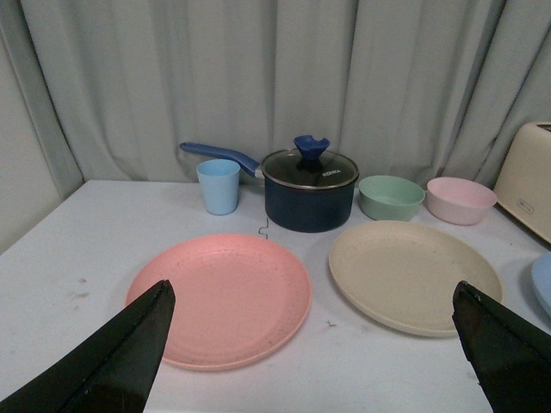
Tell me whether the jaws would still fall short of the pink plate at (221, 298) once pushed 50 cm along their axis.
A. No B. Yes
A.
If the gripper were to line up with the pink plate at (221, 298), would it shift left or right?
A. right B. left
B.
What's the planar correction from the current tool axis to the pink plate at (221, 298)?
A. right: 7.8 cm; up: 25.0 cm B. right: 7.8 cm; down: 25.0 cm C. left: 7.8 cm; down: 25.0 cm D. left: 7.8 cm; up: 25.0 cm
C.
